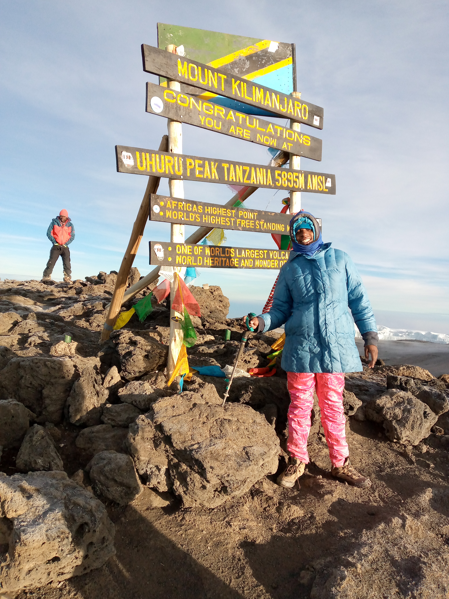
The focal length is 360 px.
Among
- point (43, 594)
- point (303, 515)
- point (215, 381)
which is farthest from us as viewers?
point (215, 381)

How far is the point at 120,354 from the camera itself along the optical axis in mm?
4141

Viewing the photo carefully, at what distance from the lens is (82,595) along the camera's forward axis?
203 cm

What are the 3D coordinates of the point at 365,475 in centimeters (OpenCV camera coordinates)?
(129, 161, 330)

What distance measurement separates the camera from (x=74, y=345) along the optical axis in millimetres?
4512

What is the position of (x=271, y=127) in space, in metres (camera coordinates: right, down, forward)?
(0.60, -2.21, 4.61)

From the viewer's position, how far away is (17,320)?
18.4 feet

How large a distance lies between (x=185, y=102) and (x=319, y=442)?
12.9ft

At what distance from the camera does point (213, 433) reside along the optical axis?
2.86 m

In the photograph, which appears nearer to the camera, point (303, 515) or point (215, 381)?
point (303, 515)

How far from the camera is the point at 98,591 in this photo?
81.4 inches

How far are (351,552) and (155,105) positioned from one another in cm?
425

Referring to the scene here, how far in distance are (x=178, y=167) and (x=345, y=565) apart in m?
3.77

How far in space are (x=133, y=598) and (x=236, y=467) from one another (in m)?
0.98

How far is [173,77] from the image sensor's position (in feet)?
12.7

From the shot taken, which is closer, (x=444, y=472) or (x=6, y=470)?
(x=6, y=470)

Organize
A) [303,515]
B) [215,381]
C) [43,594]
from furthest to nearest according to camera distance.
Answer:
1. [215,381]
2. [303,515]
3. [43,594]

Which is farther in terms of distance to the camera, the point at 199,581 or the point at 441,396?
the point at 441,396

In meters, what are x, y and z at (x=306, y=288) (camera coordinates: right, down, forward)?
(0.75, -0.10, 3.26)

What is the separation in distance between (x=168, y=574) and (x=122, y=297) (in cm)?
362

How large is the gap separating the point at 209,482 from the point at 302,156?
420cm

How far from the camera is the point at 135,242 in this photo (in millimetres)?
4895

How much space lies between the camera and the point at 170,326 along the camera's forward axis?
4012 mm
